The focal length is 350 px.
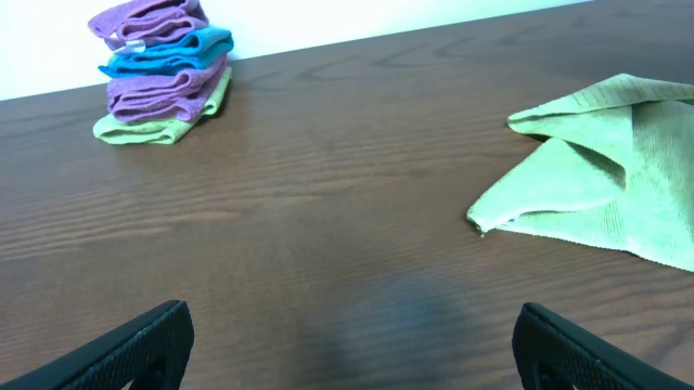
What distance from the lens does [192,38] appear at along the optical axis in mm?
405

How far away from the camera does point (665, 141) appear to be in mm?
327

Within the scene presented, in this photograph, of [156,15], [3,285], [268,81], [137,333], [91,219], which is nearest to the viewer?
[137,333]

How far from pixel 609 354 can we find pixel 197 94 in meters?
0.452

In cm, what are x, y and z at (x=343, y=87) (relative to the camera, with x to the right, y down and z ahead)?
(-0.8, -14.6, 47.2)

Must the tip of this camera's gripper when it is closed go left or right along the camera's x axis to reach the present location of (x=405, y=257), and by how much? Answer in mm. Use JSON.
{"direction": "right", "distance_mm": 44}

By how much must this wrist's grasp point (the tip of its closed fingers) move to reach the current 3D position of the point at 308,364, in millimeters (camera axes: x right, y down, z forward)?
(-25, 72, 125)

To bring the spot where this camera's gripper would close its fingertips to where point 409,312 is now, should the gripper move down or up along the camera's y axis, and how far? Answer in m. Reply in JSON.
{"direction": "down", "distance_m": 0.046}

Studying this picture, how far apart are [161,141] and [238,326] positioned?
0.885ft

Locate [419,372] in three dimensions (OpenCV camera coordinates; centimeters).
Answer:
(4.2, 10.7, 21.2)

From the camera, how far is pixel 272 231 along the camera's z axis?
0.989ft

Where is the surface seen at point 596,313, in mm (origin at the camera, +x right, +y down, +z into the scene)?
(162, 77, 229)

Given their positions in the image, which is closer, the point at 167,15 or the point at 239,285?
the point at 239,285

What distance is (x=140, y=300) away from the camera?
0.263 meters

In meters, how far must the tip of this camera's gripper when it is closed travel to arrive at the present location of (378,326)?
0.151

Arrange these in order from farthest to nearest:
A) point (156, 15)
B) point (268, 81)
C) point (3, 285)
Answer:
point (268, 81), point (156, 15), point (3, 285)

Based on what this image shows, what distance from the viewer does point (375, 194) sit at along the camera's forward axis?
0.324m

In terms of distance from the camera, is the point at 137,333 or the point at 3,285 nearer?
the point at 137,333

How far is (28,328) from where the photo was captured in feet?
0.830

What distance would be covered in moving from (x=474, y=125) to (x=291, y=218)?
226 mm

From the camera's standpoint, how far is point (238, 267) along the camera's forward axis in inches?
10.96

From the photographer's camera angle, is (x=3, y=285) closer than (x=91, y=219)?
Yes

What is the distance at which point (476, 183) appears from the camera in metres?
0.322

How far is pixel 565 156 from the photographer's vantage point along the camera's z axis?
31.5cm

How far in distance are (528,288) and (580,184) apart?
0.119 meters

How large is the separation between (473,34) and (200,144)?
0.452 m

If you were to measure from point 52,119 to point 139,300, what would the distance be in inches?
14.69
